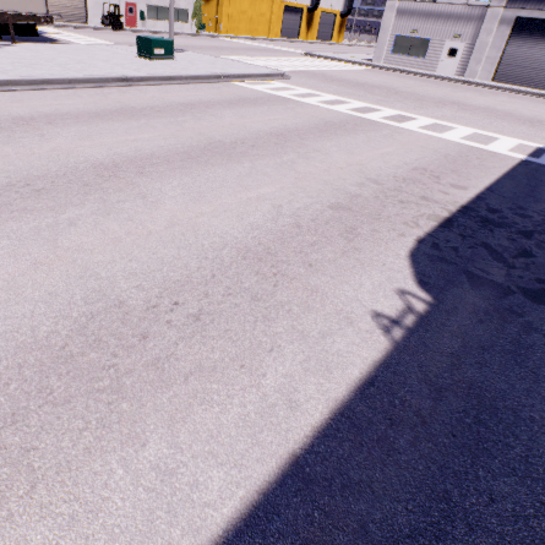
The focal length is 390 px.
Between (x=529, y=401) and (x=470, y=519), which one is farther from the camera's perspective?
(x=529, y=401)

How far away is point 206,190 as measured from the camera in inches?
259

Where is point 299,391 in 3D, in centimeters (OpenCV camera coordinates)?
(21, 98, 343)

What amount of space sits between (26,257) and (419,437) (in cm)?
433

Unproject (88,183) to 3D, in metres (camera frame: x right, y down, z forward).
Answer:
(-3.06, -1.49, 6.17)

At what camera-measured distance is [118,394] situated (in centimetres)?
309

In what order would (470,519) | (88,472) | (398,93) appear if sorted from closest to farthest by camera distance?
(88,472)
(470,519)
(398,93)

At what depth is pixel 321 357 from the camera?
3.80m

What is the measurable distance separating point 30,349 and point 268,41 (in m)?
59.0

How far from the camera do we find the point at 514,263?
5.96m

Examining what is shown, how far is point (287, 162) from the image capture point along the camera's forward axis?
8.45 metres

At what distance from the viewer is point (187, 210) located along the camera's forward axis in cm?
588

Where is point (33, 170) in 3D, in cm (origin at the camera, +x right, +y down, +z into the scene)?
(-410, -175, 626)

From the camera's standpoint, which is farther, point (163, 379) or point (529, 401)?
point (529, 401)

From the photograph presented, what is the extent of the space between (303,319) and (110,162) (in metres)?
5.13

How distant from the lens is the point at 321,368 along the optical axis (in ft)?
12.1

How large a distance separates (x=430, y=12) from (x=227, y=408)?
37600 millimetres

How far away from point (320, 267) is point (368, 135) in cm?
792

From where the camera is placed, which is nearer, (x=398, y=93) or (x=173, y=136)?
(x=173, y=136)

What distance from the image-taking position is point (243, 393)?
10.9 ft

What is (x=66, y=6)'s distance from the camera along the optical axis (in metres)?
34.0

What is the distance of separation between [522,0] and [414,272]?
3304 centimetres

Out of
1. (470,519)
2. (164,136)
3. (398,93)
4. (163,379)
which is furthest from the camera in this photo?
(398,93)
